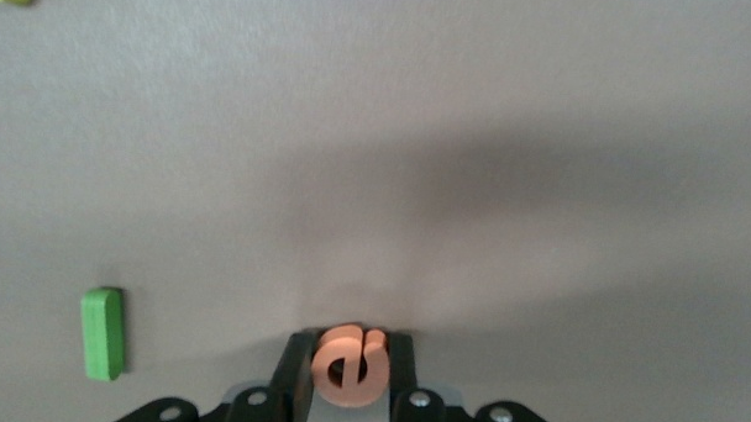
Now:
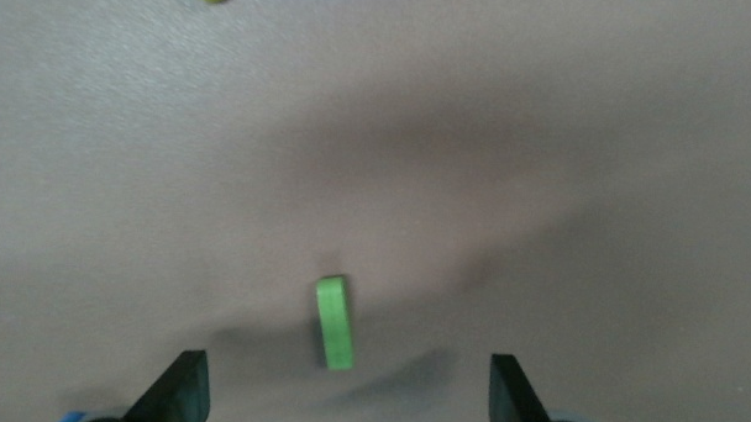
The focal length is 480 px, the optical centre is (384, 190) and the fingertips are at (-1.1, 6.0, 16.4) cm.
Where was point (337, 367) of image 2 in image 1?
[94, 376]
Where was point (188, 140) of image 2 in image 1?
out of view
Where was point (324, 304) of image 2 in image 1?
[87, 313]
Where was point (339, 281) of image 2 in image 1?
[105, 296]
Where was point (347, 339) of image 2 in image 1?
[106, 354]
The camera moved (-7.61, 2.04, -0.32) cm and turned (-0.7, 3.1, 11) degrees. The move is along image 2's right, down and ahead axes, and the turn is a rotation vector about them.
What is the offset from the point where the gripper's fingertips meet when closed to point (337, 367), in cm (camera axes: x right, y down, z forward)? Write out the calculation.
In image 1: (94, 376)
Lens distortion: small
With the camera's turn undone = (94, 376) rotated by (0.7, -3.1, -11) degrees = (101, 431)
Parallax in x = 101 - 337 = -236 px
Pixels from centre = 101 - 384 = -283 px
Depth = (focal length * move right - pixels from centre * move ahead) / parallax = (480 * (-7.61) - (-283) * (-0.32)) / (-236) = (-3652.8 - 90.56) / (-236) = -3743.36 / (-236) = 15.9 cm
Right of the camera = (x - centre x) * depth / focal length = (337 - 384) * 15.9 / 480 = -1.6 cm
Down from the camera = (y - centre y) * depth / focal length = (367 - 190) * 15.9 / 480 = 5.9 cm
Offset = (right, down, depth) - fingertips = (-1.6, 5.9, 15.9) - (-1.1, 6.0, 16.4) = (-0.5, -0.1, -0.5) cm
Is that point where the fingertips would close? yes
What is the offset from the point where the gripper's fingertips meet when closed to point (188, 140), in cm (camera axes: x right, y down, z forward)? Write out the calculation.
In image 1: out of view, so can't triangulate
Depth ≈ 14.7 cm
Right of the camera = (x - centre x) * depth / focal length = (188 - 384) * 14.7 / 480 = -6.0 cm
Down from the camera = (y - centre y) * depth / focal length = (140 - 190) * 14.7 / 480 = -1.5 cm
Offset = (right, down, depth) - fingertips = (-6.0, -1.5, 14.7) - (-1.1, 6.0, 16.4) = (-4.9, -7.5, -1.7) cm
Is that point where the fingertips would close? no
